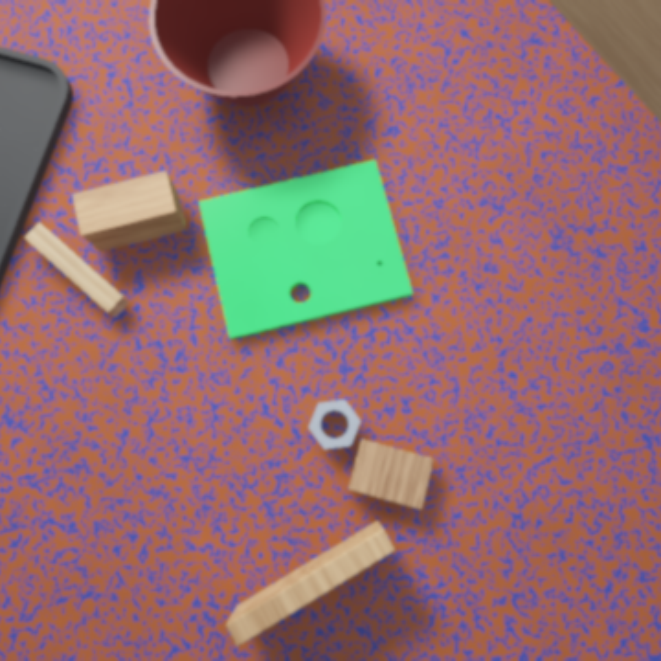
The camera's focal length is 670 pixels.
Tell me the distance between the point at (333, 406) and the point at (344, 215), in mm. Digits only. 145
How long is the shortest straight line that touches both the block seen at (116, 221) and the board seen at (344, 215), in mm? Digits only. 14
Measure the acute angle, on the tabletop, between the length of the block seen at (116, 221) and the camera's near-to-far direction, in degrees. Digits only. 75
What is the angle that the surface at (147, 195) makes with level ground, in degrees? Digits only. 0
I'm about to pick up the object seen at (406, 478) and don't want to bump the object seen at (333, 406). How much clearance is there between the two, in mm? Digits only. 6
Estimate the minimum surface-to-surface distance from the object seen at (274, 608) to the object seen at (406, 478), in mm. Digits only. 16
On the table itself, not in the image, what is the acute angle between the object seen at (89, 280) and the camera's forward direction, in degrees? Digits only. 49
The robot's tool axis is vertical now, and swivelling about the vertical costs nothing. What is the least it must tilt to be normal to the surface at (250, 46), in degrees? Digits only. 0
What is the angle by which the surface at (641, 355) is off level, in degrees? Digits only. 0
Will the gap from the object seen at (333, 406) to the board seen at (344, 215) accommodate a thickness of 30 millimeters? yes
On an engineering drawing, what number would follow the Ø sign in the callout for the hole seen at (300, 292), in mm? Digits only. 16
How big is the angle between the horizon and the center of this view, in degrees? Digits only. 79
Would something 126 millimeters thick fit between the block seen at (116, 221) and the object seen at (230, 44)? no
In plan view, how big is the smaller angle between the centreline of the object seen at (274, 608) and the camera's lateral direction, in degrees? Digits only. 30
